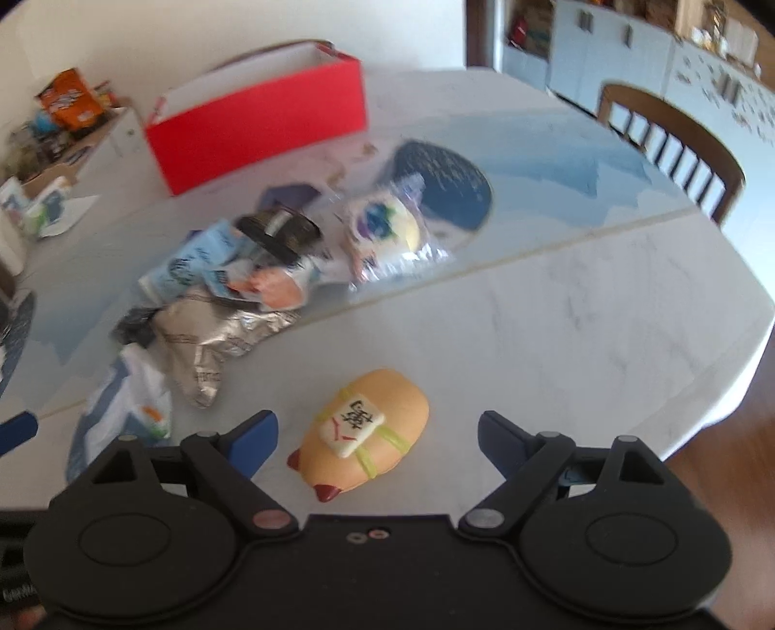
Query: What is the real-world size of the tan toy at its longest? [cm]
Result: Roughly 7.3 cm at its longest.
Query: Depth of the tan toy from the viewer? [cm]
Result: Depth: 16.0 cm.
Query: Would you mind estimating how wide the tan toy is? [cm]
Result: Something like 4.6 cm.
